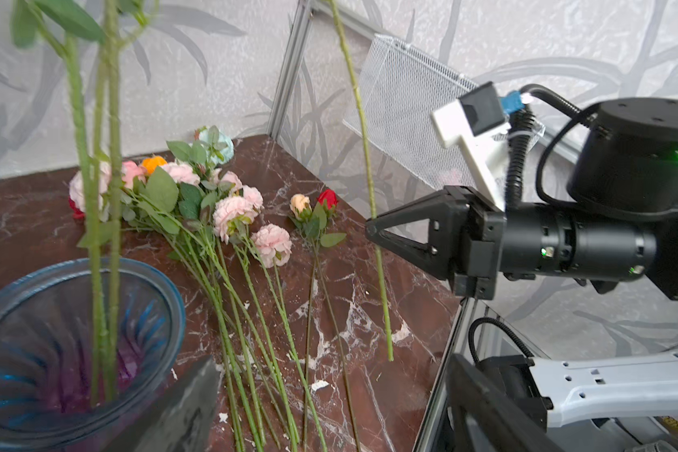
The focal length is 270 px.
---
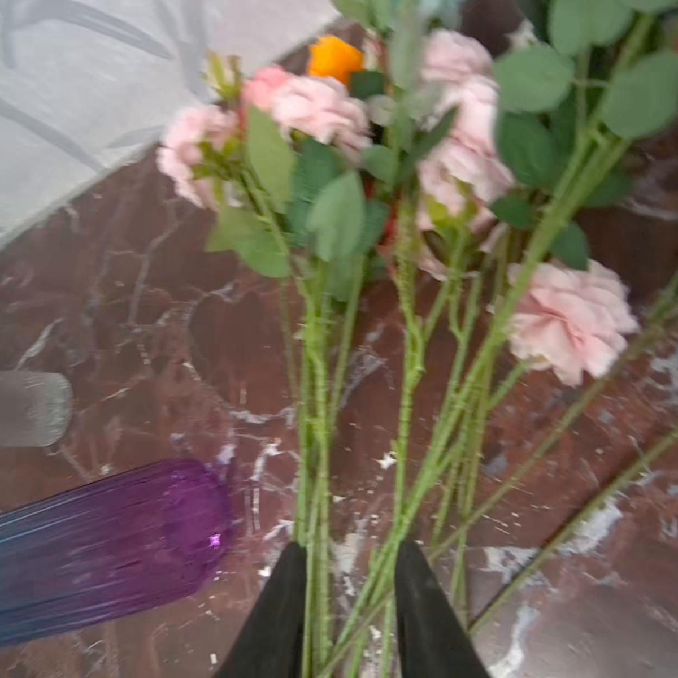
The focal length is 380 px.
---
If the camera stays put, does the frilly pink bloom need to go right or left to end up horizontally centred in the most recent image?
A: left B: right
A
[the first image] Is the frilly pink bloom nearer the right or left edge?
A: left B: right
A
